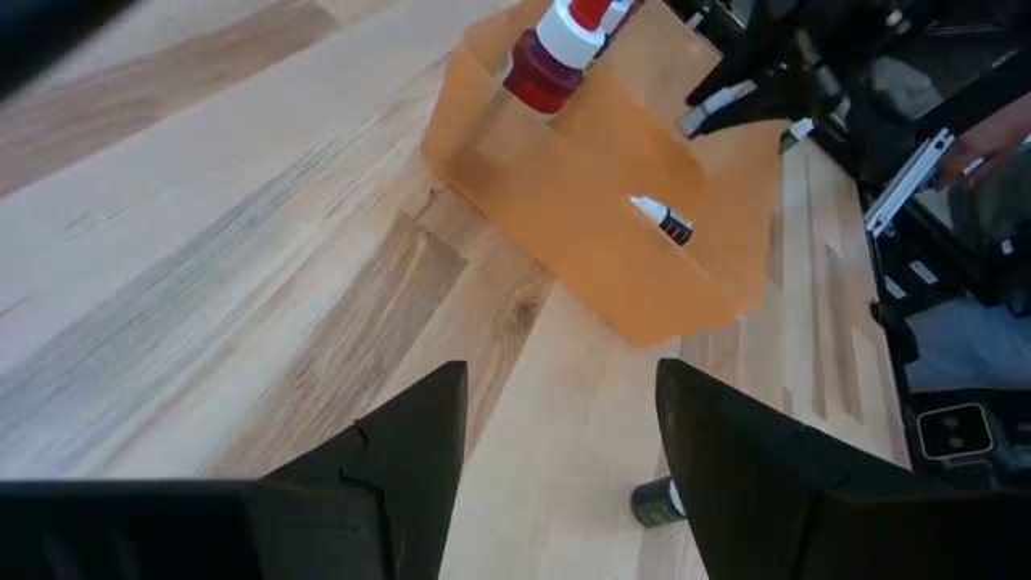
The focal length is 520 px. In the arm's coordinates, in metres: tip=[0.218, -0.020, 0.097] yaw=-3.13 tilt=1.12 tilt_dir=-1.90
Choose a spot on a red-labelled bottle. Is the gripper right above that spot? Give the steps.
Red-labelled bottle: pixel (556, 47)
Going straight down, the gripper lands at: (379, 506)
Gap right in the image ≈ 0.009 m
Gap up in the image ≈ 0.160 m
Image right, in the arm's axes = (cos(yaw), sin(yaw)) = (cos(-3.13), sin(-3.13)) = (-1.000, -0.012)
Image up, in the arm's axes = (-sin(yaw), cos(yaw)) = (0.012, -1.000)
Move = gap right * image right + gap up * image up = 0.009 * (-1.000, -0.012) + 0.160 * (0.012, -1.000) = (-0.007, -0.160) m
New position = tip + move = (0.218, -0.020) + (-0.007, -0.160) = (0.211, -0.180) m
Distance to move = sqrt((-0.007)^2 + (-0.160)^2) = 0.160 m
Lined up (within 0.02 m)? 0.160 >= 0.02, so no
